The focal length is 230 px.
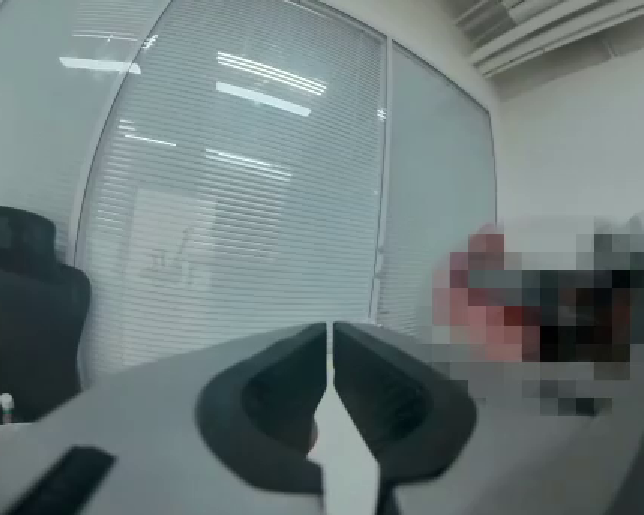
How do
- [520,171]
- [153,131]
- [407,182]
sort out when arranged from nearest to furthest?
[153,131] < [407,182] < [520,171]

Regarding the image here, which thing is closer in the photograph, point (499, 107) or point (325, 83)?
point (325, 83)

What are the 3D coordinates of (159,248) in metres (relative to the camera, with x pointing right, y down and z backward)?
(-0.490, -0.011, -0.608)

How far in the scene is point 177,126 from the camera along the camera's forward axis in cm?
57.0

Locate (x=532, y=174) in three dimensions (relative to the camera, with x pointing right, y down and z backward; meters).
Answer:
(1.462, -0.507, -1.150)

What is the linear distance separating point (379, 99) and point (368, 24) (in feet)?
1.530

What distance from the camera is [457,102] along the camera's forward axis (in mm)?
1096

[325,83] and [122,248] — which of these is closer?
[122,248]

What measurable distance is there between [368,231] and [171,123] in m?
0.807

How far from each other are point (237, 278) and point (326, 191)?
43.3cm

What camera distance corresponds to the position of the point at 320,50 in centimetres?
71.7

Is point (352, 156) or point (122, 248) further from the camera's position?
point (352, 156)

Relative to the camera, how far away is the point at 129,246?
56.8 centimetres

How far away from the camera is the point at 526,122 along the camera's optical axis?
114.5 centimetres

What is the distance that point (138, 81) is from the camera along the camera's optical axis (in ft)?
1.577

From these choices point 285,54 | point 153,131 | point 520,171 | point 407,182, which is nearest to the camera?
point 153,131

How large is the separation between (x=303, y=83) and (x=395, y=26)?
82.4 cm

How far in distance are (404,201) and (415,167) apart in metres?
0.190

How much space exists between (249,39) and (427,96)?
37.57 inches

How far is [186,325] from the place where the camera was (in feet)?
2.180

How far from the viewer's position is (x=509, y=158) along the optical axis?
1.299 m

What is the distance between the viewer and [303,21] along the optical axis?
666mm

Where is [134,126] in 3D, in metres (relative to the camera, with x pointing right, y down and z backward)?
(-0.595, -0.379, -0.511)
